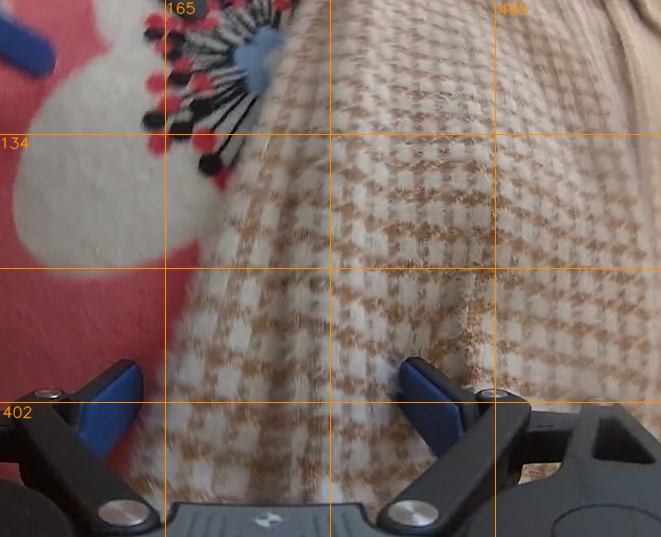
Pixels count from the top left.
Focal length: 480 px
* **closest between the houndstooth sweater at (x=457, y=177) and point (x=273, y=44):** The houndstooth sweater at (x=457, y=177)
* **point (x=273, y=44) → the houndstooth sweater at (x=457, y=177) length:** 11 cm
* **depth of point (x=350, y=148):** 18 cm
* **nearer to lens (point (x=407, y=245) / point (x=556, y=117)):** Point (x=407, y=245)
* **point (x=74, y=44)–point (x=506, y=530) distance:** 25 cm
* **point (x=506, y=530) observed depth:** 5 cm
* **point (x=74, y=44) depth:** 19 cm
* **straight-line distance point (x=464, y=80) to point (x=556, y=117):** 6 cm
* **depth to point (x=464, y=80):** 22 cm
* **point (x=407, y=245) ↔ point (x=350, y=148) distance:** 4 cm
